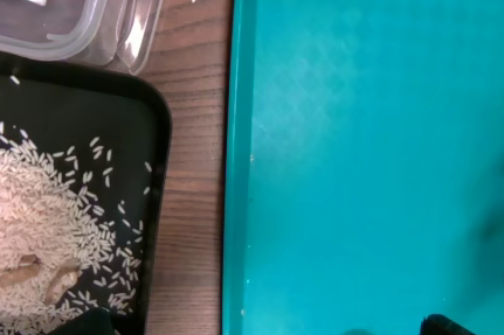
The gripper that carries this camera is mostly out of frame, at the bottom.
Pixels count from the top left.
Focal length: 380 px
Give the two-axis move, ignoring depth, that centers the gripper on the black tray near (73, 102). [cm] Format: JSON Count left and down as positive. -> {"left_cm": 12, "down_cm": -2}
how far till the fingertips are even with the black tray near (73, 102)
[cm] Format: JSON -> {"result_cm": 16}
